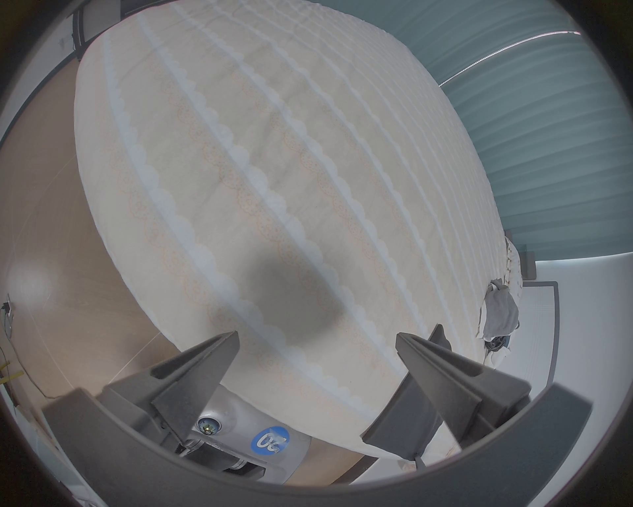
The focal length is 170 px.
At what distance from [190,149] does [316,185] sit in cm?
12.4

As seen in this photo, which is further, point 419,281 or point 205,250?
point 419,281

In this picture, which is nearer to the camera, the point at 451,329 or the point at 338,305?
the point at 338,305

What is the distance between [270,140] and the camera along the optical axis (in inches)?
5.83

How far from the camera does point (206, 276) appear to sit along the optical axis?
0.385 ft

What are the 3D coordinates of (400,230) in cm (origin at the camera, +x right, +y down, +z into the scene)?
(11.6, -3.2, 21.8)

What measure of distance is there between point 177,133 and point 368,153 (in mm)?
220

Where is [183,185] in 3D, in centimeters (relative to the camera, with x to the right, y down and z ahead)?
(-10.6, -5.5, 11.1)

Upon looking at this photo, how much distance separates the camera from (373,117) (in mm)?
221

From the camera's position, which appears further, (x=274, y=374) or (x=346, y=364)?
(x=346, y=364)

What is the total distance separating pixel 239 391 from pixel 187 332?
70mm

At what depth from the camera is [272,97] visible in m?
0.15

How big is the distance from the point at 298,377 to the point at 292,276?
0.322 ft

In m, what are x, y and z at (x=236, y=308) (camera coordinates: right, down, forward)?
(-0.062, 0.044, 0.125)

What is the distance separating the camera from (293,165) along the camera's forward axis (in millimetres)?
157

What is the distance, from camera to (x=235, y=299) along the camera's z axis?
0.12 metres

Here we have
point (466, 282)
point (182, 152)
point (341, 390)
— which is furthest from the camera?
point (466, 282)

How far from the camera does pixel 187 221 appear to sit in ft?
0.37

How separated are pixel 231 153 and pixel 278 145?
0.153 ft

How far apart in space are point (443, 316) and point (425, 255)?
0.14m

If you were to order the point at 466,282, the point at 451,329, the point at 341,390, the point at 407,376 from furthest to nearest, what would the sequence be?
the point at 466,282, the point at 451,329, the point at 407,376, the point at 341,390

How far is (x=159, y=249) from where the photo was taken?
0.337 ft

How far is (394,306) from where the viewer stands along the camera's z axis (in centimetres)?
20.5
